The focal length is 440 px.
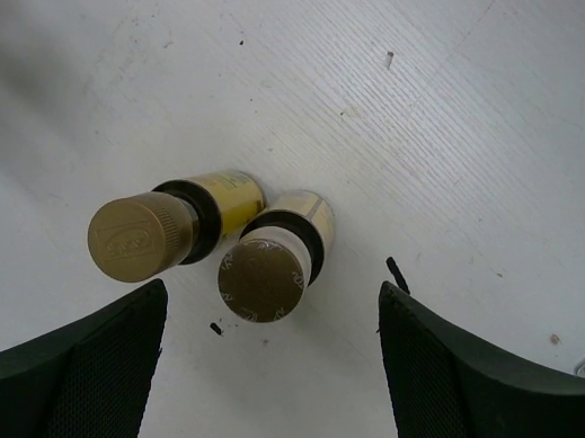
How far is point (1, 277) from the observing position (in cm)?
31.7

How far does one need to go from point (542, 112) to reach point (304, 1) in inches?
6.23

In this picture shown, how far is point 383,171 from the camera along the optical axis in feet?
0.919

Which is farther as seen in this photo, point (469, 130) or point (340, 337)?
point (340, 337)

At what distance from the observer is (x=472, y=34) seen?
266 mm

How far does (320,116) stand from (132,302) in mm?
193

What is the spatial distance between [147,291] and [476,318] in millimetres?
227

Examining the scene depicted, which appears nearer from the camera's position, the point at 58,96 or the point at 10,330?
the point at 58,96

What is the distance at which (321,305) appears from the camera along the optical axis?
294 millimetres

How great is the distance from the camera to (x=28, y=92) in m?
0.299

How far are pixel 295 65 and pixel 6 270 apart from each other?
0.252 metres

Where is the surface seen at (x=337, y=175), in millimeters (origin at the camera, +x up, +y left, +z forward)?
(28, -29, 283)

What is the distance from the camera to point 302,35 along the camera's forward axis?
0.276 metres

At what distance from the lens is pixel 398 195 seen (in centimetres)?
28.1

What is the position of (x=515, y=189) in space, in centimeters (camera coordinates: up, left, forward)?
(1.8, -13.8, 27.3)

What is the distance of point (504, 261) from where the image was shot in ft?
0.913

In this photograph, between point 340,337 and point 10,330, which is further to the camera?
point 10,330

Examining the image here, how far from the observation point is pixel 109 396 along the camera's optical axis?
0.101m

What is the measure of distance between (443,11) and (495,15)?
30mm

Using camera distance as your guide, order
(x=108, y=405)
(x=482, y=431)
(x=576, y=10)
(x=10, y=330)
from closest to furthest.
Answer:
(x=482, y=431), (x=108, y=405), (x=576, y=10), (x=10, y=330)

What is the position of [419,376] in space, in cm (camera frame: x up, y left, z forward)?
(-3.6, -2.9, 9.8)

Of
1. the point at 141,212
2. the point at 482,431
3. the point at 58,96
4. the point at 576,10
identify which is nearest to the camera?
the point at 482,431

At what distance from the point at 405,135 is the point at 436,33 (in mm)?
62
